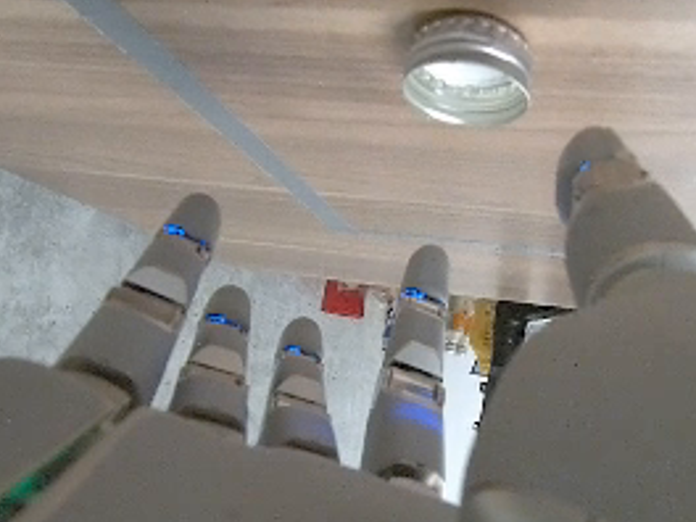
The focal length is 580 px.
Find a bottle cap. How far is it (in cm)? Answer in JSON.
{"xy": [467, 67], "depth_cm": 16.4}
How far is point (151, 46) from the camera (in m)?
0.205
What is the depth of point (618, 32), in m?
0.160
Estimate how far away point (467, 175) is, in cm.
28.5
